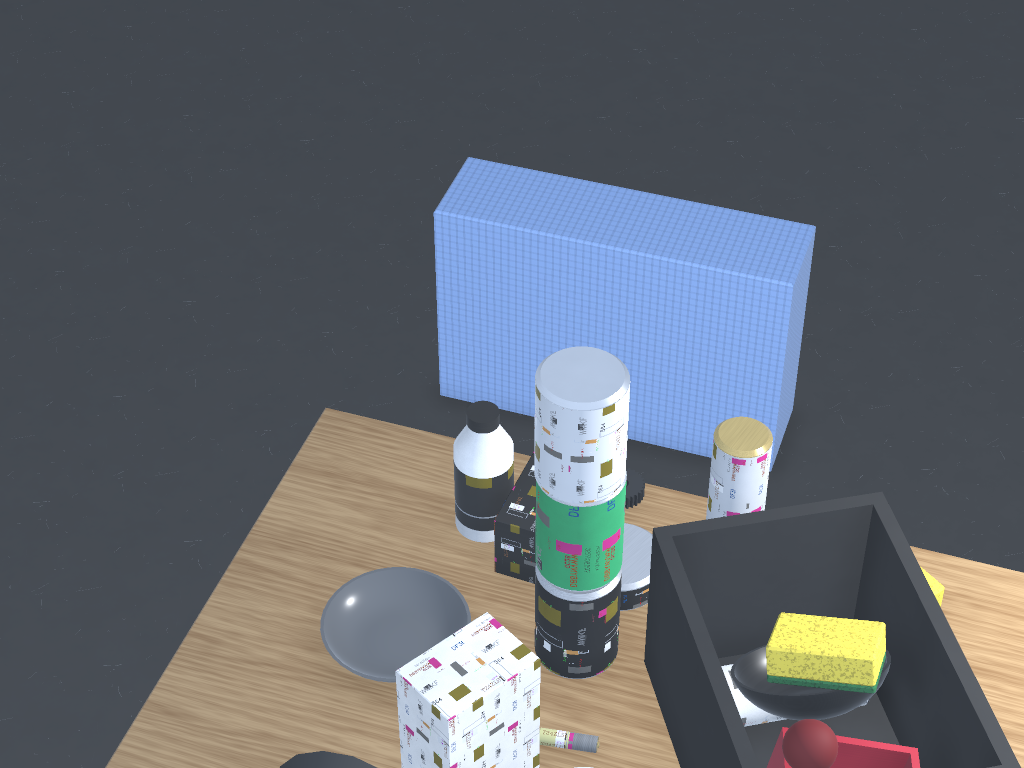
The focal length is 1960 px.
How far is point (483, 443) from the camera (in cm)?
176.9
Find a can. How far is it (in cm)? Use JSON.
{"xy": [739, 467], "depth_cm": 174.7}
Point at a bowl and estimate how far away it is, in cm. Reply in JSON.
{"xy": [390, 619], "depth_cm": 176.3}
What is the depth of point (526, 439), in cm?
332.2
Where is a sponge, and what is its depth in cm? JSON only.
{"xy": [826, 652], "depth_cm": 152.6}
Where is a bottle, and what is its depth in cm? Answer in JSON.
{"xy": [482, 471], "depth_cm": 177.8}
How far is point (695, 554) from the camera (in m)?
1.632
